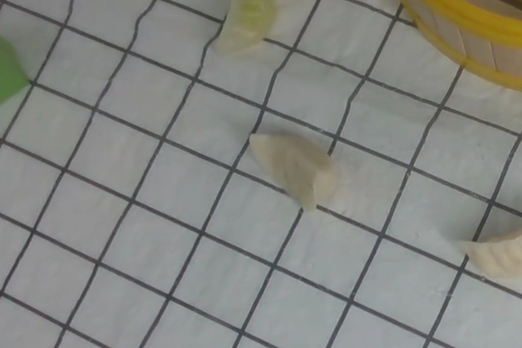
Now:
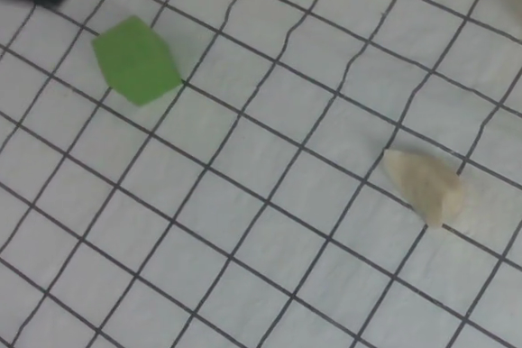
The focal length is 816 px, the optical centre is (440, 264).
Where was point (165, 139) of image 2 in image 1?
[17, 145]
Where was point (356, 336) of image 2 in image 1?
[240, 331]
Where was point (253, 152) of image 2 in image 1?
[112, 150]
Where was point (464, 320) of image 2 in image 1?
[349, 302]
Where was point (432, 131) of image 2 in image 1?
[298, 111]
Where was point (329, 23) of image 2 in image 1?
[180, 7]
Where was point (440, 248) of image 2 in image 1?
[318, 231]
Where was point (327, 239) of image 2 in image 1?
[200, 233]
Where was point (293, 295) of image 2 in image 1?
[169, 295]
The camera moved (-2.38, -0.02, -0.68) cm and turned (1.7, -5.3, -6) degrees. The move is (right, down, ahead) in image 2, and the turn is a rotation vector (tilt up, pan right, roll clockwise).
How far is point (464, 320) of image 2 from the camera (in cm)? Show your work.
In image 1: (349, 302)
Lens distortion: small
With the camera's turn undone = (349, 302) rotated by (-1.7, 5.3, 6) degrees = (420, 320)
Parallax in x = 420 − 464 = -44 px
Pixels from centre = 420 − 440 = -20 px
Depth = (focal length × move right − pixels from centre × move ahead) / parallax = (816 × (-2.38) − (-20) × (-0.68)) / (-44) = (-1942.08 − 13.6) / (-44) = -1955.68 / (-44) = 44.4 cm
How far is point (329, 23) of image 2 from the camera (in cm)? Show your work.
In image 1: (180, 7)
Lens distortion: small
With the camera's turn undone = (180, 7) rotated by (-1.7, 5.3, 6) degrees = (289, 18)
Parallax in x = 289 − 329 = -40 px
Pixels from centre = 289 − 440 = -151 px
Depth = (focal length × move right − pixels from centre × move ahead) / parallax = (816 × (-2.38) − (-151) × (-0.68)) / (-40) = (-1942.08 − 102.68) / (-40) = -2044.76 / (-40) = 51.1 cm
